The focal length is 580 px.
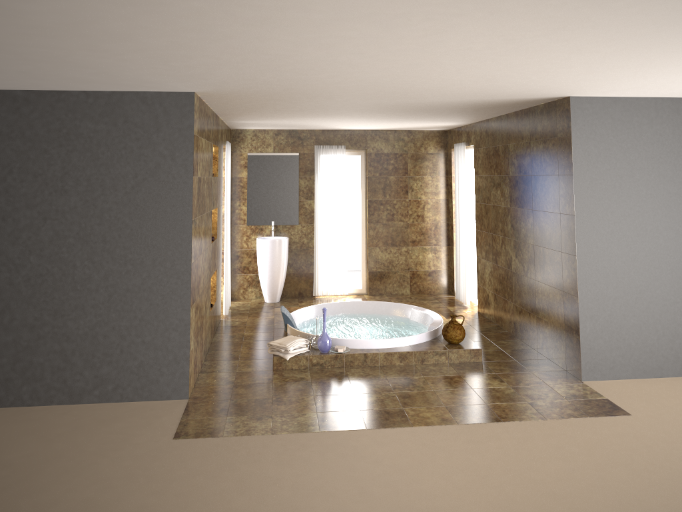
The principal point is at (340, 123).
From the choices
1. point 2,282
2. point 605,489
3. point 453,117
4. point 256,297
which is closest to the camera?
point 605,489

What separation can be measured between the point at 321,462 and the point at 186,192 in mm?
2270

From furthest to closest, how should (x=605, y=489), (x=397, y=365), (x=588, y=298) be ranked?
(x=397, y=365) → (x=588, y=298) → (x=605, y=489)

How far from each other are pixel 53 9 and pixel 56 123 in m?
2.56

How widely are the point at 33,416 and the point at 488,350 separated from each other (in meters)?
4.14

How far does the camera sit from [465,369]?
17.5ft

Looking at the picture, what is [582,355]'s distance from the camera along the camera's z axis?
5026 millimetres

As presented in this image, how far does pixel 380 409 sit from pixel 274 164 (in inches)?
186

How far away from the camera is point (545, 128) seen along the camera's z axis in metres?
5.70

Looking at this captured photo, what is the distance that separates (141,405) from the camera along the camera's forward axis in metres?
4.52

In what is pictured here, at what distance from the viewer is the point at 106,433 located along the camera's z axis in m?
4.02

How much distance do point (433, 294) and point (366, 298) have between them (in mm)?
1056

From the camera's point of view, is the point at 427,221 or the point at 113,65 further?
the point at 427,221

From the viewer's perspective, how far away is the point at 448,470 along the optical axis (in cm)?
350

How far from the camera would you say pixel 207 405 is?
4506 millimetres

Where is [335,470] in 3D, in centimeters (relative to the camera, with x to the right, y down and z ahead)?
(-3, 211, 351)

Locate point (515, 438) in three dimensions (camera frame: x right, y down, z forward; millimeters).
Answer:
(1188, 2145, 3926)

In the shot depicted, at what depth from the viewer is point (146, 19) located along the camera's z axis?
8.63 feet

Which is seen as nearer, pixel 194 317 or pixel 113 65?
pixel 113 65

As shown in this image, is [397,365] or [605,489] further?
[397,365]

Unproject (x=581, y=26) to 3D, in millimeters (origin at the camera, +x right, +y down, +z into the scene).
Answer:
(1168, -471, 2791)

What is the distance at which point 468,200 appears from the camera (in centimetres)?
868

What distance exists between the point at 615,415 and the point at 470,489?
1.65 metres
